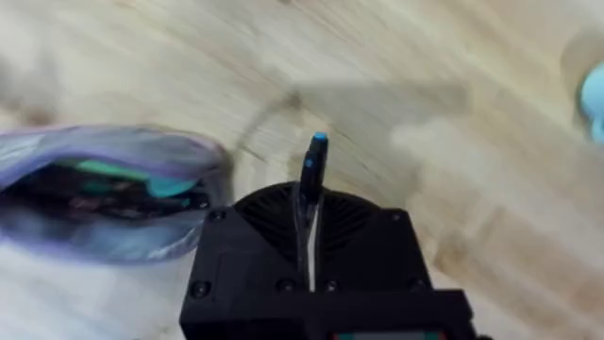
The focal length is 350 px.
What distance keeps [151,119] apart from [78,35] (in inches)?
3.88

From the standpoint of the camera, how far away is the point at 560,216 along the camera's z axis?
35.3 centimetres

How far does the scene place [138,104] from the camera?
32.9 centimetres

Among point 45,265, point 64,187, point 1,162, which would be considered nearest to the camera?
point 1,162

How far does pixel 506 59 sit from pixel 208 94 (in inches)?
11.24

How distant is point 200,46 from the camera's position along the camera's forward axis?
321 millimetres

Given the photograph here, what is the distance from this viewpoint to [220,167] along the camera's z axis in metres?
0.332

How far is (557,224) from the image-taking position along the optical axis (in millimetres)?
354

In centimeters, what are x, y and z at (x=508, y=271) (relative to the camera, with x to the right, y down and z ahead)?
(21.1, 11.2, 36.0)

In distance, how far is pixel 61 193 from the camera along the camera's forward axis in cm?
30.5

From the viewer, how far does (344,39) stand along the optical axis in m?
0.322

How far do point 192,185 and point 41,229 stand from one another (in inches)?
4.63

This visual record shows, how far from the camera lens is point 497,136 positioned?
0.339 metres

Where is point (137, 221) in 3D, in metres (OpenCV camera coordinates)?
(-0.148, 0.050, 0.302)

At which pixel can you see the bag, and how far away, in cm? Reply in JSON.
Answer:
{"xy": [112, 193], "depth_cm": 30.9}

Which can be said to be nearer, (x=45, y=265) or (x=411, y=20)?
(x=411, y=20)

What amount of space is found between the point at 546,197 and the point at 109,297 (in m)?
0.459

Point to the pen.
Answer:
[311,179]

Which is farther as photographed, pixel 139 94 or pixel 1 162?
pixel 139 94
